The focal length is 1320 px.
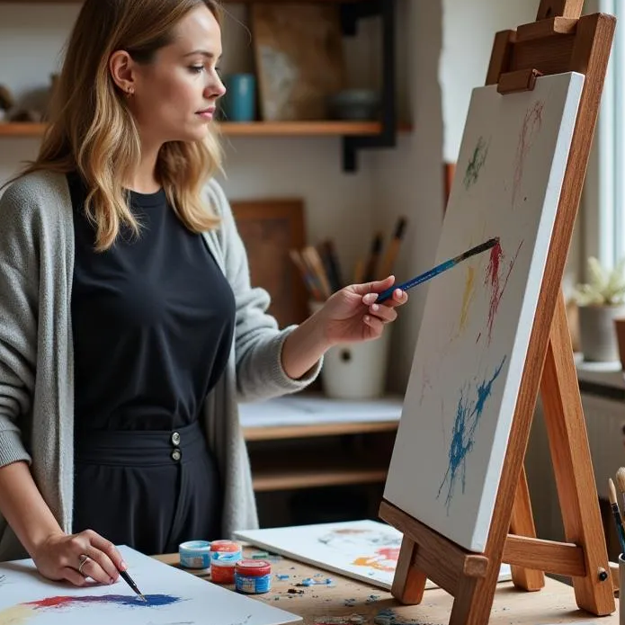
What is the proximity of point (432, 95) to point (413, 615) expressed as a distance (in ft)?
6.80

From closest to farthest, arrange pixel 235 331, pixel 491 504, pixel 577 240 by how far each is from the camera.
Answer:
pixel 491 504 < pixel 235 331 < pixel 577 240

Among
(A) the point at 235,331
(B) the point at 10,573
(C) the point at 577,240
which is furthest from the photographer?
(C) the point at 577,240

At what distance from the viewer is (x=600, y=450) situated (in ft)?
10.0

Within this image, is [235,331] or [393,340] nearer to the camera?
[235,331]

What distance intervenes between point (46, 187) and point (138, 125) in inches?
7.4

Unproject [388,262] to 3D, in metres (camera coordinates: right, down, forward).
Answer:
(0.21, -0.14, 3.65)

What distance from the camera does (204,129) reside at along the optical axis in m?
2.10

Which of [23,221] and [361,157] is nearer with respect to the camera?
[23,221]

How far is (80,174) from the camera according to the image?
211 centimetres

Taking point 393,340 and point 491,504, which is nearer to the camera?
point 491,504

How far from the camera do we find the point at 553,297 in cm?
152

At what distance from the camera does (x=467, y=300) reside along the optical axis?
1.71m

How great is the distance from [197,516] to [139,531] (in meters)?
0.11

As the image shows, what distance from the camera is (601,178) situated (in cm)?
346

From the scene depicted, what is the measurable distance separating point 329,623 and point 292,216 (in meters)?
2.30

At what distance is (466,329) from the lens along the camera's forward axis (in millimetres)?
1690

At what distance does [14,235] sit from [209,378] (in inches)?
16.6

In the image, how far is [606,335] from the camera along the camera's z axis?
3194 millimetres

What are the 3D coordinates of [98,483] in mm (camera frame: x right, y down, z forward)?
(-342, 273, 2104)

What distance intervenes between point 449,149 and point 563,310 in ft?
5.92

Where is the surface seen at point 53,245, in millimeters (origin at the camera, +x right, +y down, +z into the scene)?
(-399, -102, 2019)

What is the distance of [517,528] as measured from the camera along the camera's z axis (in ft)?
5.92
